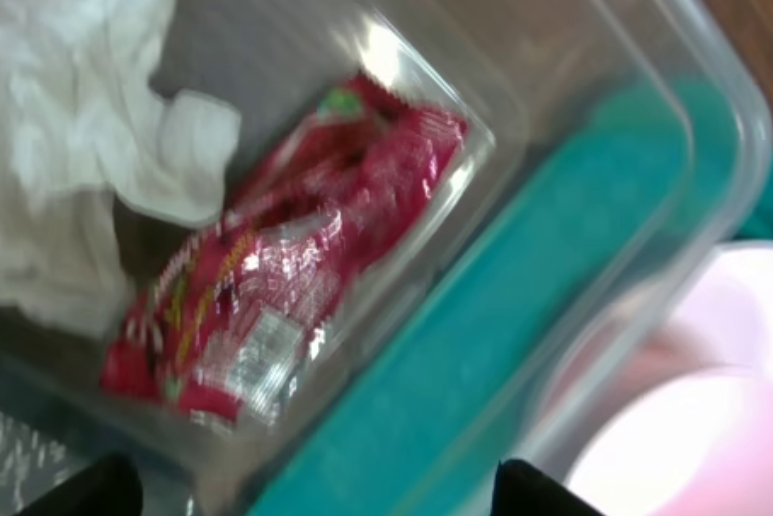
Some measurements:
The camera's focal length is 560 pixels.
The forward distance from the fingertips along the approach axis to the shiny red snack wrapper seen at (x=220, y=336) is 100 mm.
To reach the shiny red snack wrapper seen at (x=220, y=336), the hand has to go left.
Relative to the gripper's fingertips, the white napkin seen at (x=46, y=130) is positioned 76 mm left, 43 mm up and 89 mm forward.
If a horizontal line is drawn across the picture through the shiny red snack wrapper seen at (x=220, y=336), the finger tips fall below it.
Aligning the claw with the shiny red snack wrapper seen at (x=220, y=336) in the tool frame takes 34 mm left and 32 mm down.
